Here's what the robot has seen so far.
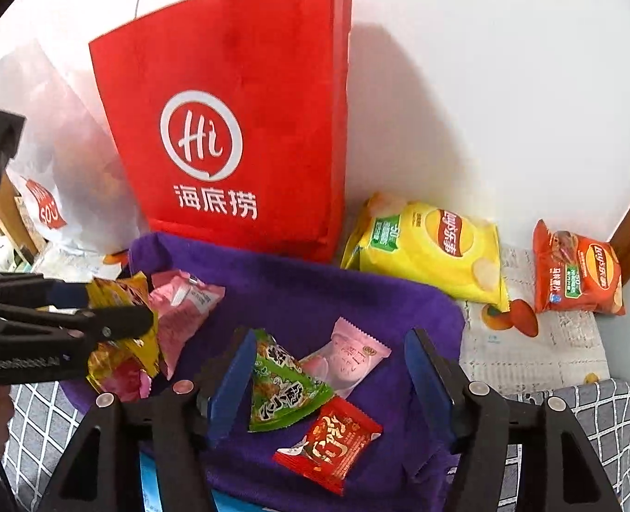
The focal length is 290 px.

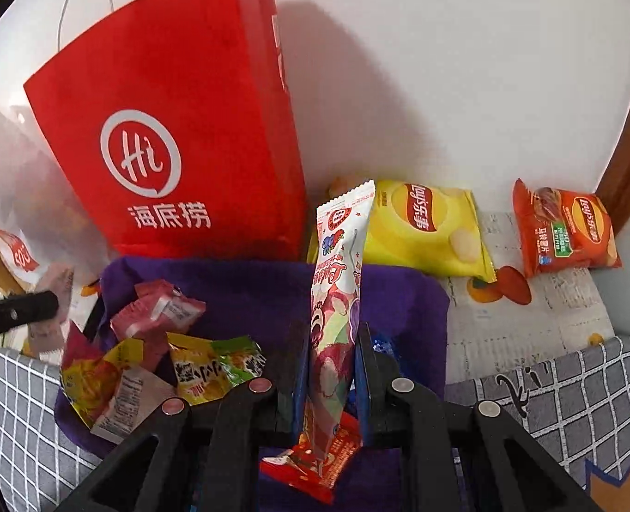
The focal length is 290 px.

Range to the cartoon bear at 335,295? 10.6 cm
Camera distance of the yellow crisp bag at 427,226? 26.0 cm
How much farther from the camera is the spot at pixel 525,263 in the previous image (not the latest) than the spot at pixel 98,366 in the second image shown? 15.4 cm
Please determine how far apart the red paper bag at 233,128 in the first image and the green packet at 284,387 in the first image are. 19.0 cm
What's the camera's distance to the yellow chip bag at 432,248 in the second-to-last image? 27.1 cm
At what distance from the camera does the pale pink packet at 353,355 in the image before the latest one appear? 22.0 cm
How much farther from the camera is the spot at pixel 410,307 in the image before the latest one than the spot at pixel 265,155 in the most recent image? 6.8 cm
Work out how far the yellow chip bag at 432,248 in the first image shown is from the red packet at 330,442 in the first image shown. 20.3 cm
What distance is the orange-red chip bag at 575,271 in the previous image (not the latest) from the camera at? 24.4 cm
